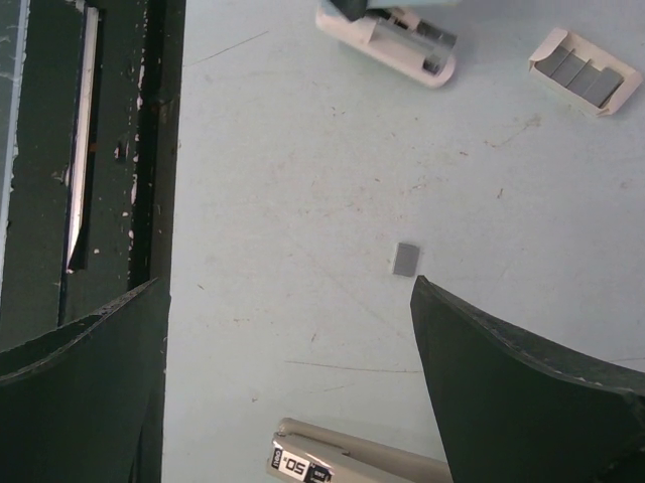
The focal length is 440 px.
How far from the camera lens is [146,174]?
35.0 centimetres

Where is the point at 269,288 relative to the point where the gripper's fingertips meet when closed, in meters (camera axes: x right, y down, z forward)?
(-0.028, 0.018, 0.172)

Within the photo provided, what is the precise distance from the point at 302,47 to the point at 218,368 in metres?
0.256

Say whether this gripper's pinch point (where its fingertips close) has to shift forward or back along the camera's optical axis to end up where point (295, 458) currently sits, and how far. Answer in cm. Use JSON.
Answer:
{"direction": "forward", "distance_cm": 12.1}

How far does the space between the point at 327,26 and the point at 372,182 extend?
0.387 ft

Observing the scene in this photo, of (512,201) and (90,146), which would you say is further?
(90,146)

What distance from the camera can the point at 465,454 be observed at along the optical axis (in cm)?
10.7

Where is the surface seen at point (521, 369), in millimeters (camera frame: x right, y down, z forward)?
(36, 23, 81)

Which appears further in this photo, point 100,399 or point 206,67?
point 206,67

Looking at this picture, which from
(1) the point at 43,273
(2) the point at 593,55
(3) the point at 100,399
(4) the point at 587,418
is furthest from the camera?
(1) the point at 43,273

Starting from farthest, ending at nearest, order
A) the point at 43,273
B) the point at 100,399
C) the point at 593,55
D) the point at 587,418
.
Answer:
the point at 43,273, the point at 593,55, the point at 100,399, the point at 587,418

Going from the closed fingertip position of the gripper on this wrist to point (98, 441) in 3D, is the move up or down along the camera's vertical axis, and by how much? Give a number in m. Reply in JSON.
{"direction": "down", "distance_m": 0.027}

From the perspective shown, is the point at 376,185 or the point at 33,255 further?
the point at 33,255

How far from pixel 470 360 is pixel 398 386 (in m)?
0.211

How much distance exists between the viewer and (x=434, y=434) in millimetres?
295

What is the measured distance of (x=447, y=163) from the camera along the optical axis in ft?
1.030

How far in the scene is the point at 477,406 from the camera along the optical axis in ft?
0.328

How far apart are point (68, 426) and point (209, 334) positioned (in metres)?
0.249

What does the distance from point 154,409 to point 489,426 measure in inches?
11.73

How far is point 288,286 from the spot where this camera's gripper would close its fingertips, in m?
0.172

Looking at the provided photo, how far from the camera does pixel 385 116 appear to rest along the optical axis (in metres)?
0.324

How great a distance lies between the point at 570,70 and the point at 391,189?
5.71 inches

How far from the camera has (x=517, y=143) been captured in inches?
12.18

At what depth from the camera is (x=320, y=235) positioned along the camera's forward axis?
1.052 ft

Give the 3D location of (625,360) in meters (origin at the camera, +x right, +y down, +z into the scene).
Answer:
(0.191, 0.075, 0.285)

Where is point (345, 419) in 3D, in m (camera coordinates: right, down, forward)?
(0.015, 0.124, 0.304)

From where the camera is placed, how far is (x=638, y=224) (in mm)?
294
